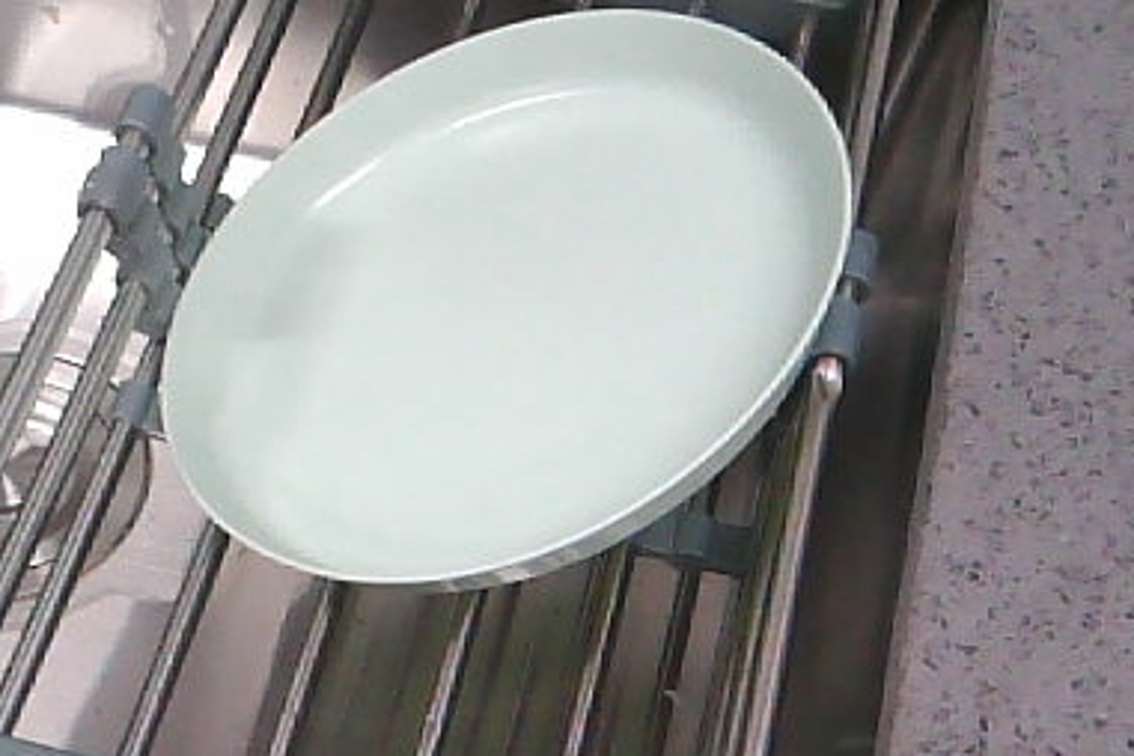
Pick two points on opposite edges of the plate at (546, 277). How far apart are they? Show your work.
Physical span ≈ 17.2 cm
Edge pixels: (214, 519), (811, 85)
Span in the image = √((811 − 214)² + (519 − 85)²) = 738 px
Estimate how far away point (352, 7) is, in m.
0.456
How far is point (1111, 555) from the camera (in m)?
0.283
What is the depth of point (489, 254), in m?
0.393
